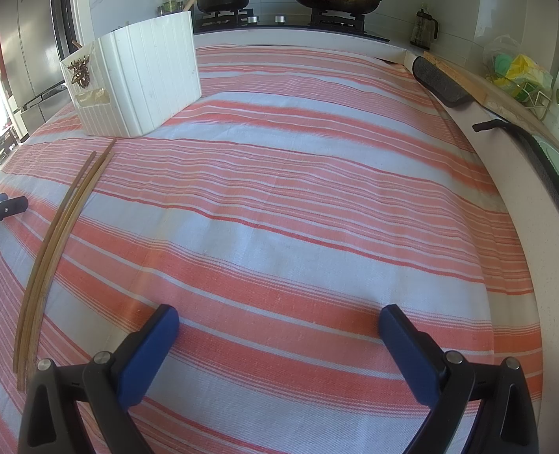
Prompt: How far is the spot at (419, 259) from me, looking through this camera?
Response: 126 mm

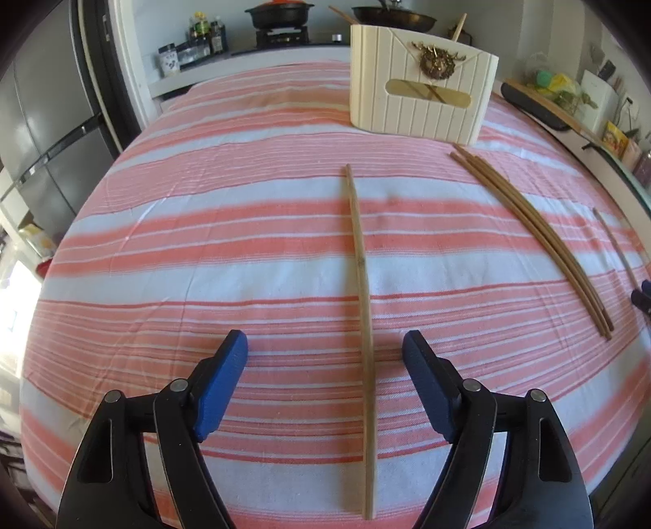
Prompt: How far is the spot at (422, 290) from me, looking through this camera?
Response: 134 mm

